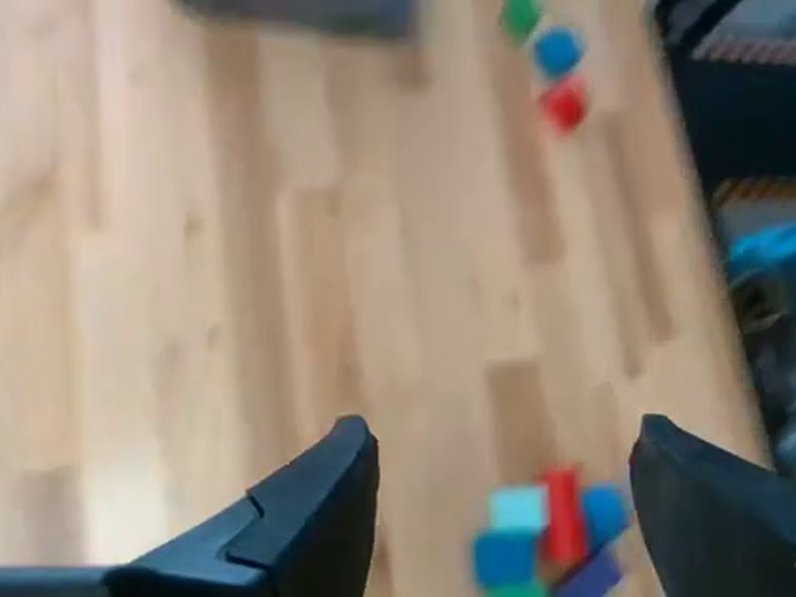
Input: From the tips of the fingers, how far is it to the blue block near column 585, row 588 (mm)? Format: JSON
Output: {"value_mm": 352}
